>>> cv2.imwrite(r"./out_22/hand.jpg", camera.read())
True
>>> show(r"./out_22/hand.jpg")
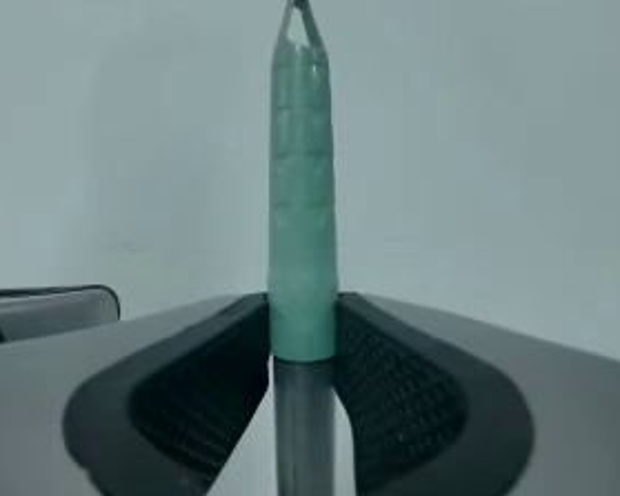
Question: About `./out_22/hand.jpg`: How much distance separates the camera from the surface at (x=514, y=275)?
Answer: Approximately 0.432 m.

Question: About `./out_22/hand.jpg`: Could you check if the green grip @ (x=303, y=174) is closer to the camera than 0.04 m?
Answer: No.

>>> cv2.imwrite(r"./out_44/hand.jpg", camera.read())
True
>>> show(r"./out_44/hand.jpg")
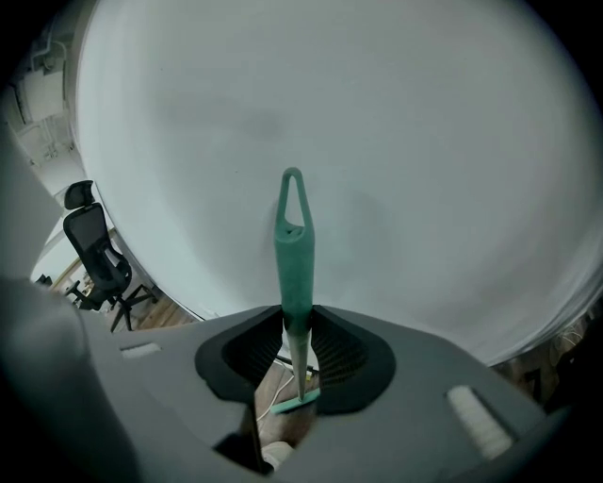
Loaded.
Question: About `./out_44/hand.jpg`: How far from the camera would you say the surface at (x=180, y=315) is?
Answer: 0.754 m or so.

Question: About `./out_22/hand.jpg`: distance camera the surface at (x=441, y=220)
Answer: That's 0.429 m.

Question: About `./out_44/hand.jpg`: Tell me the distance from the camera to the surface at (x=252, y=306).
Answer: It's roughly 0.202 m from the lens.

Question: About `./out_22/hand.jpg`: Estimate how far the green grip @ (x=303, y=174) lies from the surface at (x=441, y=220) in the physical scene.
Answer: Approximately 0.368 m.

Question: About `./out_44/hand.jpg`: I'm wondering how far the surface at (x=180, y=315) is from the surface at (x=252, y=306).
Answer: roughly 1.045 m

